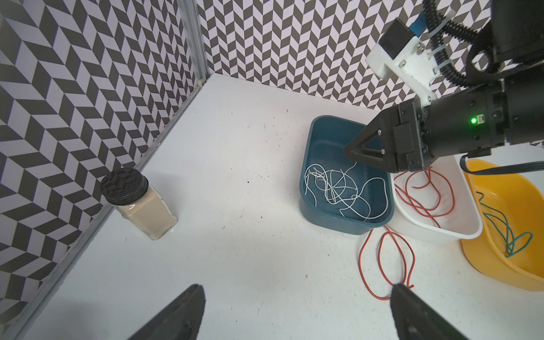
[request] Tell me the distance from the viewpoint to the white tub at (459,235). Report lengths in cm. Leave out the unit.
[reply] 32.3
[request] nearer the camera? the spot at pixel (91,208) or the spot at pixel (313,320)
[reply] spot at pixel (313,320)
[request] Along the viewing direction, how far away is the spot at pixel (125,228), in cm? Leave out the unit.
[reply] 31.1
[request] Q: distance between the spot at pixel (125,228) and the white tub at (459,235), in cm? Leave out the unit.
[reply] 56.0
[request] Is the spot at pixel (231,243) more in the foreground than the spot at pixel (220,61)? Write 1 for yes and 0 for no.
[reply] 1
